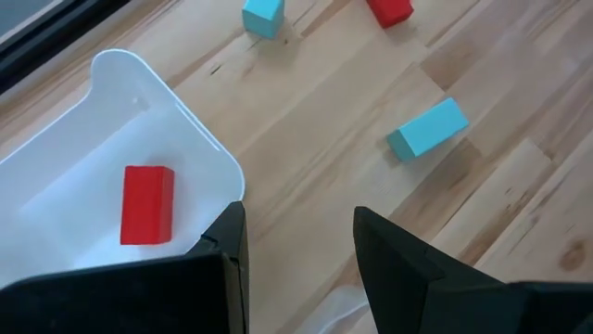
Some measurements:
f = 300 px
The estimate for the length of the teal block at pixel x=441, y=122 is 2.6 in.
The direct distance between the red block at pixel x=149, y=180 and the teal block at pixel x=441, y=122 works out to 9.7 in.
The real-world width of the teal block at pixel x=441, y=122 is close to 1.2 in.
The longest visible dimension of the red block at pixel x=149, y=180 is 2.3 in.
